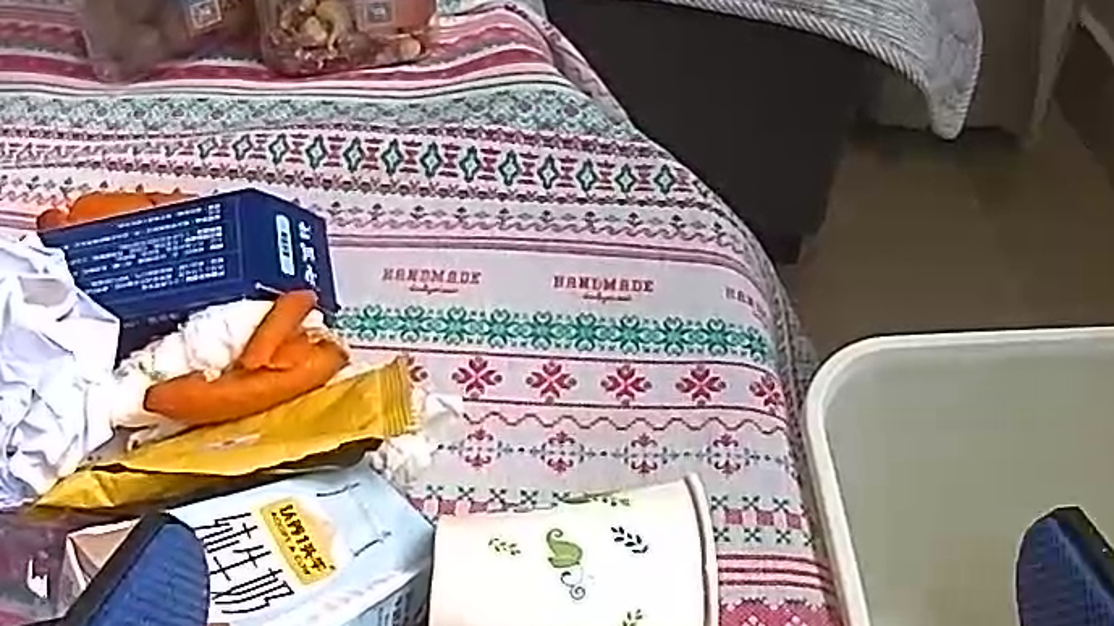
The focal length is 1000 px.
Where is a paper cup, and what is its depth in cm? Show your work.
Pixel: (578, 610)
Edge pixels: (430, 610), (717, 610)
Span in pixels = 717 − 430 = 287 px
Actual span ≈ 8.0 cm
Distance from the camera = focal length × actual span / span in pixels = 1000 × 8.0 / 287 = 27.9 cm
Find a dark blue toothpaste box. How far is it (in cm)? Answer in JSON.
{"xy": [244, 246], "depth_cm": 36.2}
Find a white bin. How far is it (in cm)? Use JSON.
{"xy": [936, 444], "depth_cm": 43.1}
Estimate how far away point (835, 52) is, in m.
0.609
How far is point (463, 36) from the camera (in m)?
0.516
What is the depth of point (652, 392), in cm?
37.5
